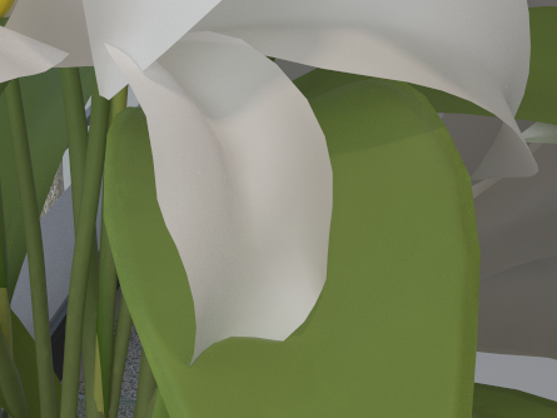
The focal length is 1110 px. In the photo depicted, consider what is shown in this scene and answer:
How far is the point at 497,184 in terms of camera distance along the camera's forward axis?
0.34m

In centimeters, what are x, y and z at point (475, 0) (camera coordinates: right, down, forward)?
(4, -4, 21)

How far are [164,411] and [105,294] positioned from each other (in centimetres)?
14

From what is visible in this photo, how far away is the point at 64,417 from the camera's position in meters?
0.37

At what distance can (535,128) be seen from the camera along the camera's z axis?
0.84ft

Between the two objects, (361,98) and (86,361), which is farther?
(86,361)

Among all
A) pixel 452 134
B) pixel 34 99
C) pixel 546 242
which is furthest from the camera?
pixel 34 99

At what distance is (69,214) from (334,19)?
3.36 meters

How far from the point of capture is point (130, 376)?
5.93 ft

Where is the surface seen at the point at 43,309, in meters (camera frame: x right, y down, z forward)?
(-0.08, 0.04, 0.38)

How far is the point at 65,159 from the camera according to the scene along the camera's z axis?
7.75ft

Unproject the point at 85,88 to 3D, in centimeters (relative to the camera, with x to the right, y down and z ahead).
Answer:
(-8, -5, 45)

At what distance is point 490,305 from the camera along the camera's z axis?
335 mm

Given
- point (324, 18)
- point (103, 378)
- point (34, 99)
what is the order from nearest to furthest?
point (324, 18)
point (103, 378)
point (34, 99)

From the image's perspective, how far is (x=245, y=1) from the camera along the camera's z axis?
8.2 inches

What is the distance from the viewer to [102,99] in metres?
0.33

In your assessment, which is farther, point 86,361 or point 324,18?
point 86,361

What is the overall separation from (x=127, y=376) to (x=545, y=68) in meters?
1.59

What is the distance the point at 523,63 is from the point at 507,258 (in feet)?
0.37

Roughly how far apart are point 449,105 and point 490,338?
0.33 feet

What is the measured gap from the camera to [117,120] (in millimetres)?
208

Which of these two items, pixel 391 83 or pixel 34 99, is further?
pixel 34 99

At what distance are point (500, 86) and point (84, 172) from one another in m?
0.16
